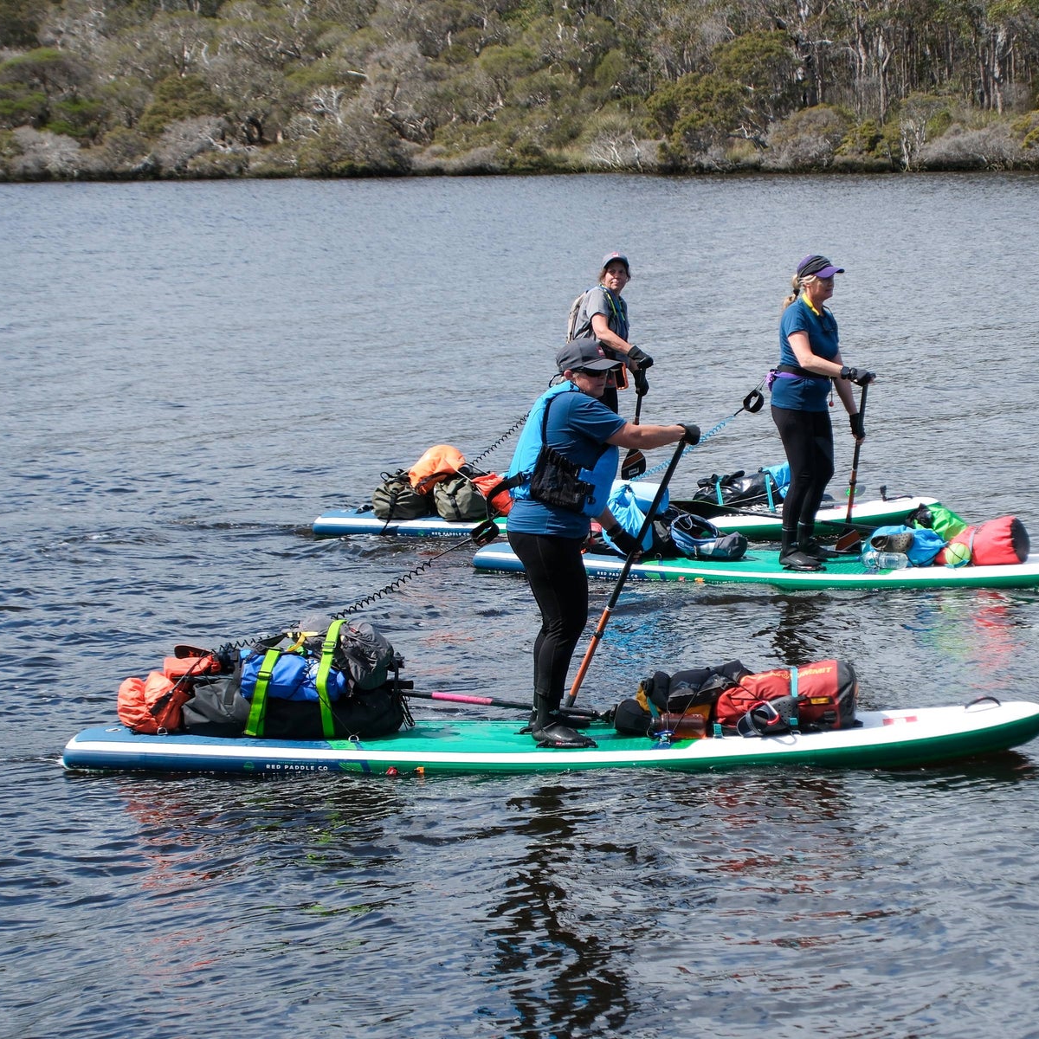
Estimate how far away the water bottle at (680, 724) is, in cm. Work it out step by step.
Opposite edges: (652, 726), (709, 726)
Real size ≈ 37.4 cm
Apparent size = 709 − 652 = 57 px
Focal length ≈ 1490 px
Depth = focal length × real size ÷ apparent size = 1490 × 37.4 ÷ 57 = 977.6 cm
